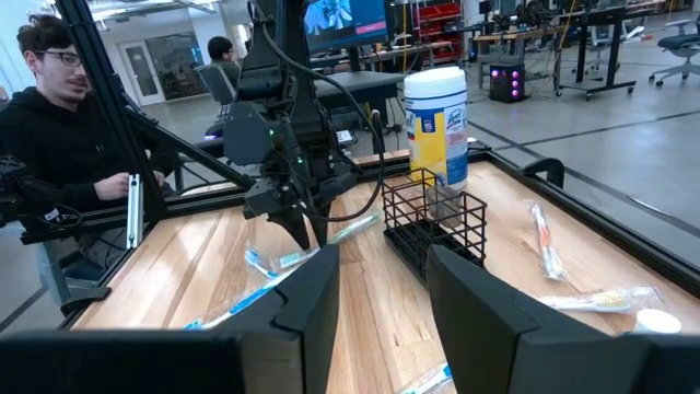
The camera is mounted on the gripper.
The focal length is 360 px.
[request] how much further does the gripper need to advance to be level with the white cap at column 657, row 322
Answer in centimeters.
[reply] Something like 17.9 centimeters.
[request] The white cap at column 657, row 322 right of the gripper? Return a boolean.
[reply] True
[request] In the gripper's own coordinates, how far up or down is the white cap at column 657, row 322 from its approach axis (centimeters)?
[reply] Looks like 17.3 centimeters down.
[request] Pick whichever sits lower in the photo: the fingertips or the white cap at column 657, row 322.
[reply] In the photo, the white cap at column 657, row 322 appears lower than the fingertips.
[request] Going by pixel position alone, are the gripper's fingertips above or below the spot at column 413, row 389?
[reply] The gripper's fingertips appear above the spot at column 413, row 389 in the image.
